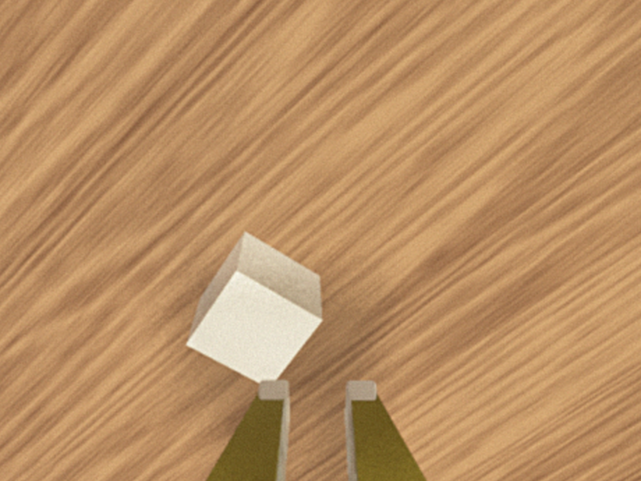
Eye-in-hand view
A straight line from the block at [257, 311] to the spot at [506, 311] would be 8.2 cm long.
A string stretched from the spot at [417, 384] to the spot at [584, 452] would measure 7.0 cm.
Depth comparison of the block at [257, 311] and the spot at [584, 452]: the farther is the spot at [584, 452].
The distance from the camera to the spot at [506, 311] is 19.4 cm.
